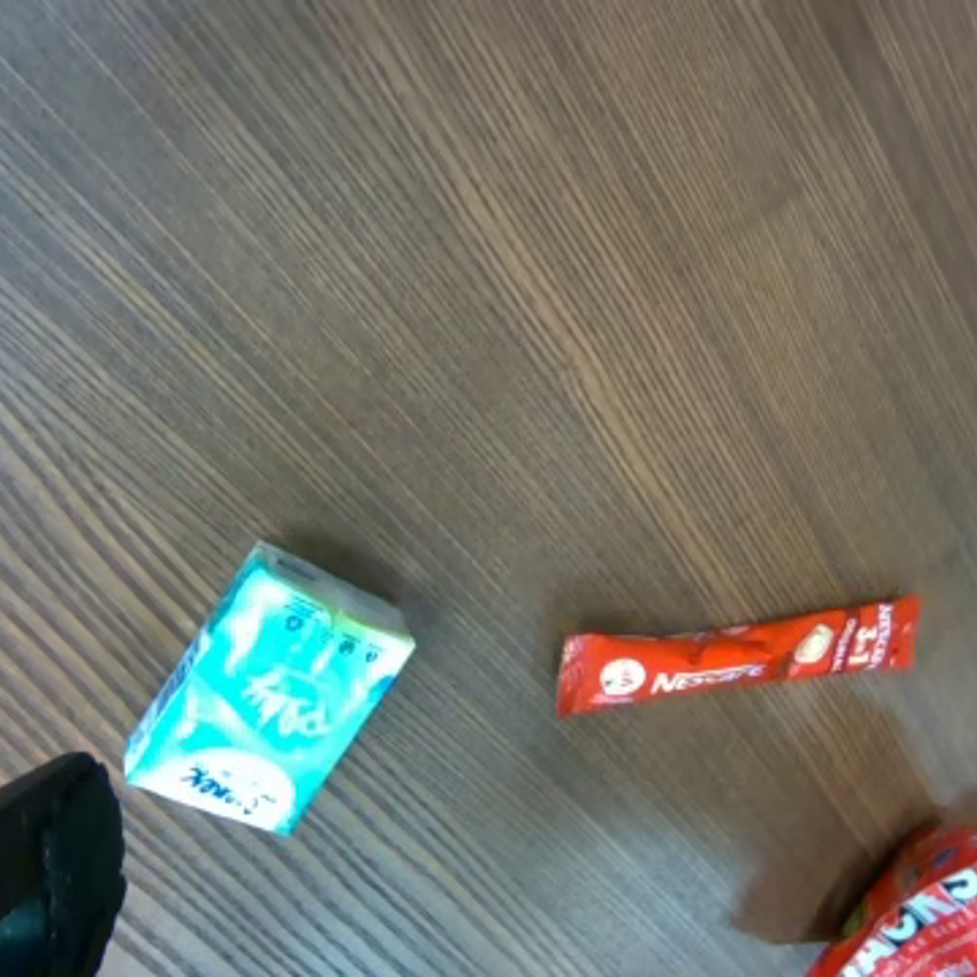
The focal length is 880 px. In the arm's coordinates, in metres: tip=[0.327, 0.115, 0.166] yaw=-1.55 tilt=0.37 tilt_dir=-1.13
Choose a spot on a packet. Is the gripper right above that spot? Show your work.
Packet: pixel (625, 668)
Going straight down, the gripper lands at: (347, 429)
Offset right in the image ~ 0.086 m
Offset up in the image ~ -0.087 m
Image right, in the arm's axes = (cos(yaw), sin(yaw)) = (cos(-1.55), sin(-1.55)) = (0.021, -1.000)
Image up, in the arm's axes = (-sin(yaw), cos(yaw)) = (1.000, 0.021)
Move = offset right * image right + offset up * image up = 0.086 * (0.021, -1.000) + (-0.087) * (1.000, 0.021) = (-0.085, -0.088) m
Goal = tip + move = (0.327, 0.115) + (-0.085, -0.088) = (0.242, 0.027) m
Length of the move = sqrt((-0.085)**2 + (-0.088)**2) = 0.122 m
Lined up (within 0.02 m)? 0.122 >= 0.02, so no
